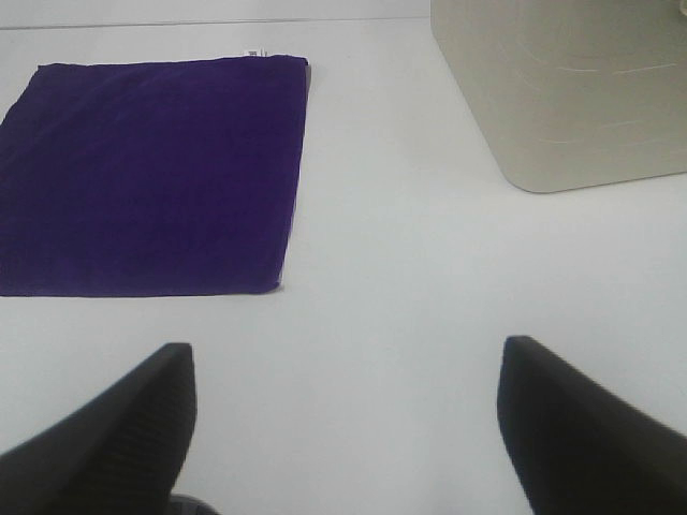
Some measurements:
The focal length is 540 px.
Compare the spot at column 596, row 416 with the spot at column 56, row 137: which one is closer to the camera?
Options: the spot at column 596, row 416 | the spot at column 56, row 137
the spot at column 596, row 416
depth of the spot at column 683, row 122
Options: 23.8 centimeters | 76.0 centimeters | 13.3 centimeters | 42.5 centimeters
42.5 centimeters
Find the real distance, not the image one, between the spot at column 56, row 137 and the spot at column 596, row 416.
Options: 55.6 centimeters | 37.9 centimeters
55.6 centimeters
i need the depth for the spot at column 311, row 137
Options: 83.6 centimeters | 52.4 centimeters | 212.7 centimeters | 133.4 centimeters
52.4 centimeters
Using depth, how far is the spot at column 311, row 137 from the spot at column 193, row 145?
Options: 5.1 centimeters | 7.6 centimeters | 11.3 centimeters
11.3 centimeters
